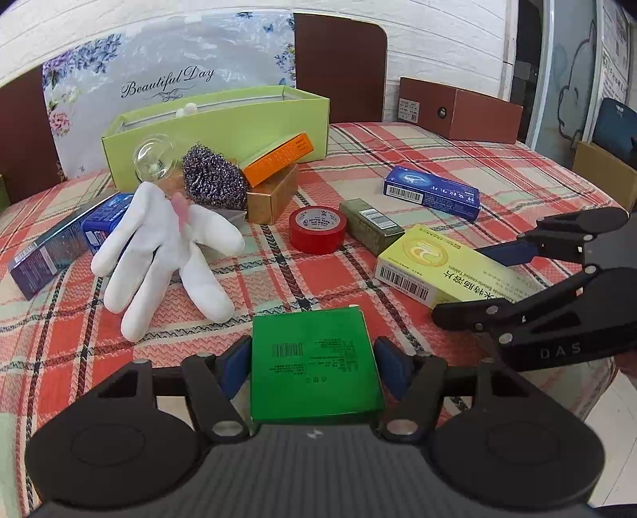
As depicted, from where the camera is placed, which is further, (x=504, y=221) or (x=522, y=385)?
(x=504, y=221)

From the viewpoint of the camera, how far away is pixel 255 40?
0.400m

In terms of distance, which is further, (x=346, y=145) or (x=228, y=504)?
(x=346, y=145)

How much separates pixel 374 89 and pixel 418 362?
0.615 metres

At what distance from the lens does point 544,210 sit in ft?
1.041

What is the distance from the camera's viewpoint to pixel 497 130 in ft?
1.747

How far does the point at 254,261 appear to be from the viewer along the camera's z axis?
21.5 cm

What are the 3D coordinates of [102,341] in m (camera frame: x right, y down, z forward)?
(-0.137, 0.046, 0.151)

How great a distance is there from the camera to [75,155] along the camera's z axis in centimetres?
37.8

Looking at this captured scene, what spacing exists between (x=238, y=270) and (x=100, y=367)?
4.66 inches

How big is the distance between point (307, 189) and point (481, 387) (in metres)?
0.272

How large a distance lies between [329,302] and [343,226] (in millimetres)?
66

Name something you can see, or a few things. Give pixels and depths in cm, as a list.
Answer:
- plaid cloth (327, 271): 21.0 cm
- glove (167, 247): 18.2 cm
- green box (315, 367): 12.4 cm
- lime tray (223, 132): 29.4 cm

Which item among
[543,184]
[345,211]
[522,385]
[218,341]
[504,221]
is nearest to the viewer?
[522,385]

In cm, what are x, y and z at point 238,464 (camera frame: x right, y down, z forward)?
(-1.5, 3.8, 4.8)

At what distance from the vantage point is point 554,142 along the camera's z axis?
859mm

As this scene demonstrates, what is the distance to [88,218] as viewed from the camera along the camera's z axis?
0.576 feet

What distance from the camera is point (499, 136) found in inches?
21.57
